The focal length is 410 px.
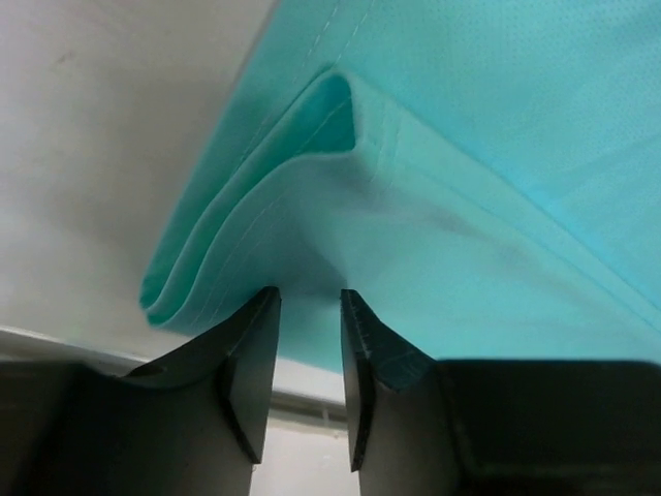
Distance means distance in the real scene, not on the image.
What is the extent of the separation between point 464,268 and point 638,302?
9.3cm

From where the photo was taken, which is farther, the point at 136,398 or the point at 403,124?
the point at 403,124

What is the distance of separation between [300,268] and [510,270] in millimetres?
82

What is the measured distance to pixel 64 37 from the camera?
88 mm

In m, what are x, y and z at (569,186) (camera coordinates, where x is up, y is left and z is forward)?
(0.021, -0.080, 0.131)

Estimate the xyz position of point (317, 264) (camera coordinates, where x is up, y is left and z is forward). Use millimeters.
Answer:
(-4, 2, 144)

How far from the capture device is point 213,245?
129 mm

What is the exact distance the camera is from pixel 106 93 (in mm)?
97

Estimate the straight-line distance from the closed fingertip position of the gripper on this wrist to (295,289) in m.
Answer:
0.006

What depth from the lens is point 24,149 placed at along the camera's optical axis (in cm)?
10.6

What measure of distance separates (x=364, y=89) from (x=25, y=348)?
166 mm

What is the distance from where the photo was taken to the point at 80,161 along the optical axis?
0.360ft

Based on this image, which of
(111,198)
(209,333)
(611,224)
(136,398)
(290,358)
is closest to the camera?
(136,398)

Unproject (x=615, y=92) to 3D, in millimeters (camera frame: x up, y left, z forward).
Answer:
(43, -79, 108)

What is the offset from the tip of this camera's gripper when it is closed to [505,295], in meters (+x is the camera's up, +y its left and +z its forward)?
(-0.001, -0.082, 0.020)

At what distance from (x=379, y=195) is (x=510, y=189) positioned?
1.72 inches

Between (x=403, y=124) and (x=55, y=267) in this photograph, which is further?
(x=55, y=267)

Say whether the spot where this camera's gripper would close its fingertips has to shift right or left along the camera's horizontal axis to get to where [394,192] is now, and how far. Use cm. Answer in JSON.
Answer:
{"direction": "right", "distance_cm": 2.6}

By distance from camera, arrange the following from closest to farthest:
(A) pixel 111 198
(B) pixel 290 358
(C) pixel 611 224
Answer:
(A) pixel 111 198 < (C) pixel 611 224 < (B) pixel 290 358

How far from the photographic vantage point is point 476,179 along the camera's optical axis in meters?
0.123

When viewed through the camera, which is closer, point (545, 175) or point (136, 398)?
point (136, 398)

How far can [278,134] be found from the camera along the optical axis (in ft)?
0.352

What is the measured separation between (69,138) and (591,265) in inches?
7.22

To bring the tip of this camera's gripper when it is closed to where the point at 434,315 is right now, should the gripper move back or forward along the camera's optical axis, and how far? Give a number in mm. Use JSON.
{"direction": "forward", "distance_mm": 26}

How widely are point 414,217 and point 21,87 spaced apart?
11.1 centimetres

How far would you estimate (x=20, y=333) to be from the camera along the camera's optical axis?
0.522ft

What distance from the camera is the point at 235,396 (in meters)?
0.084
